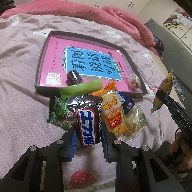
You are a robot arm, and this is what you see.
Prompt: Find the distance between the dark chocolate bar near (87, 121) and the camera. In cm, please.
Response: I'd say 9.4 cm.

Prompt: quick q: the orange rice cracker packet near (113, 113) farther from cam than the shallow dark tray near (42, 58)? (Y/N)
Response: N

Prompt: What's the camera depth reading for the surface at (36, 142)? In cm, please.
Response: The depth is 10.8 cm.

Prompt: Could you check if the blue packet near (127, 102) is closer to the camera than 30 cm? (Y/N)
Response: Y

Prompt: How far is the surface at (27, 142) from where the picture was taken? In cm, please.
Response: Roughly 9.8 cm from the viewpoint.

